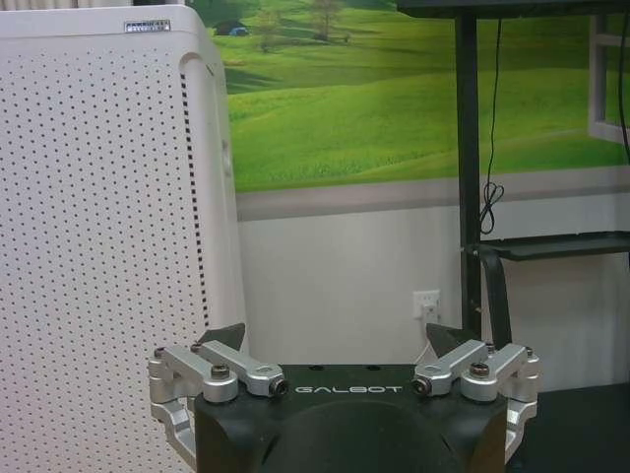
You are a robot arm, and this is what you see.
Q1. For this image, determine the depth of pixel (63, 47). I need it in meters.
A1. 0.597

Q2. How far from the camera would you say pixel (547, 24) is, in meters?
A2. 1.125

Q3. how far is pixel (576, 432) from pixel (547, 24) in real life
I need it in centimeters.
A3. 114.7

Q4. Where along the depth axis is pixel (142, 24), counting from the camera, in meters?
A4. 0.599

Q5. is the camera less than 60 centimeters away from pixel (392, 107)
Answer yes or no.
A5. no

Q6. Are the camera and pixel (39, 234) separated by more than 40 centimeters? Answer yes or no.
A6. yes

